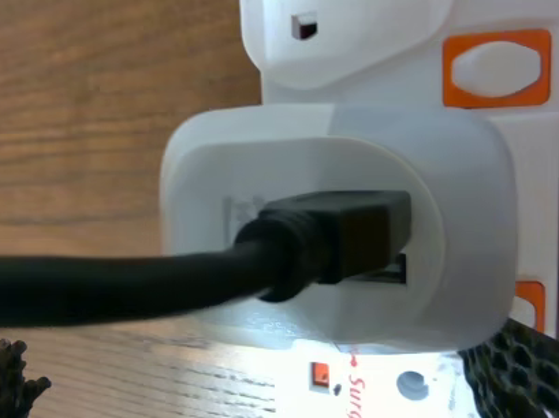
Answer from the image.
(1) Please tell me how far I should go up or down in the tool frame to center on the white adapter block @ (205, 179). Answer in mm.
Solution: up: 38 millimeters
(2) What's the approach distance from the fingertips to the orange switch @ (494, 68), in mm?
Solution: around 26 millimeters
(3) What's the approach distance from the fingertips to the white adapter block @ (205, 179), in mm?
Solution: around 13 millimeters
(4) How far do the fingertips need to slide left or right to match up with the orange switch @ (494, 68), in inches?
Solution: right: 2.3 inches
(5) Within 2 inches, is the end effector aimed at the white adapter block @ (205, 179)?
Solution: yes
